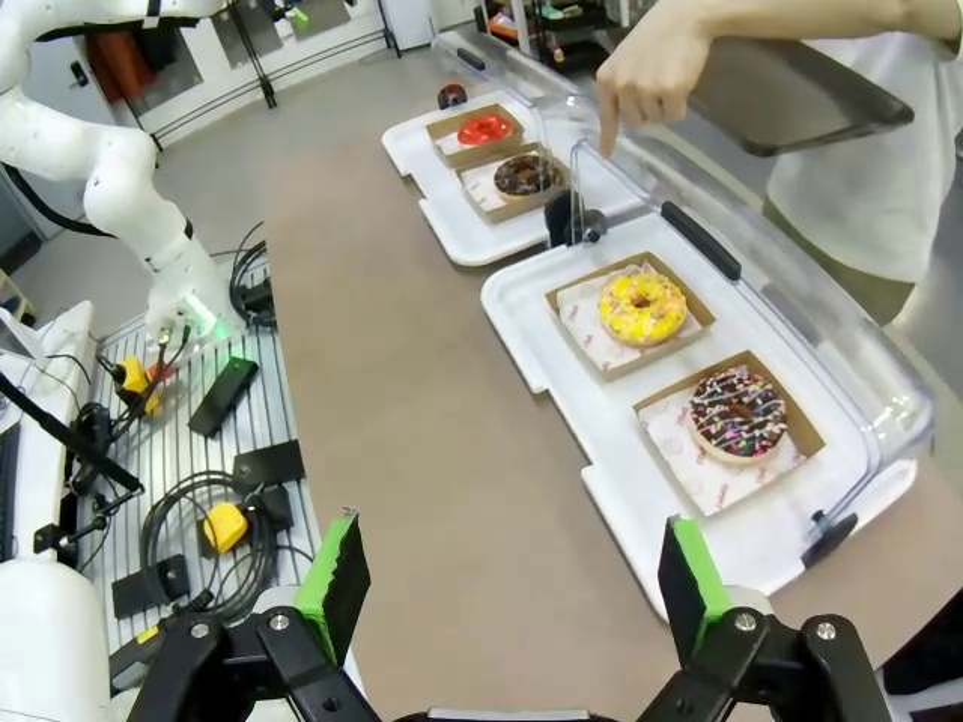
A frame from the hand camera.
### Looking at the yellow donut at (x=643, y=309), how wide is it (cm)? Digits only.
9.5

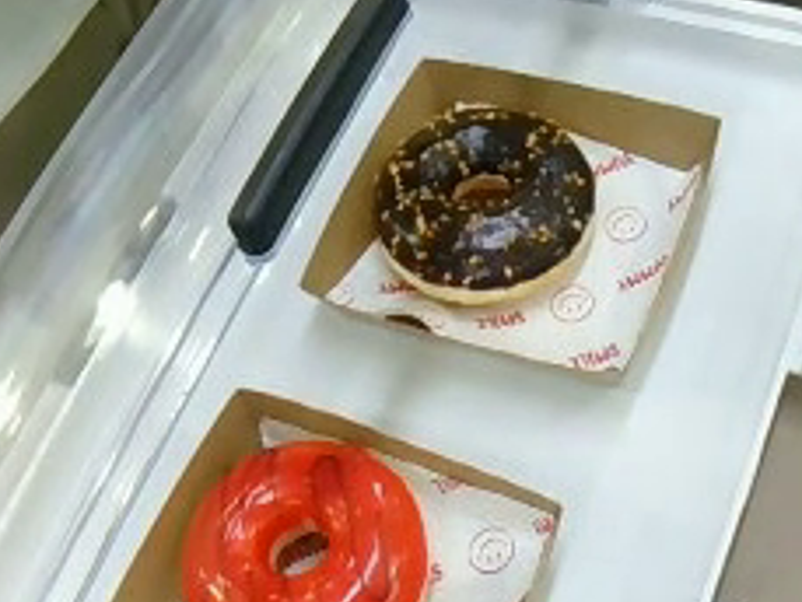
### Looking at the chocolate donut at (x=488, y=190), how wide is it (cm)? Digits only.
9.1

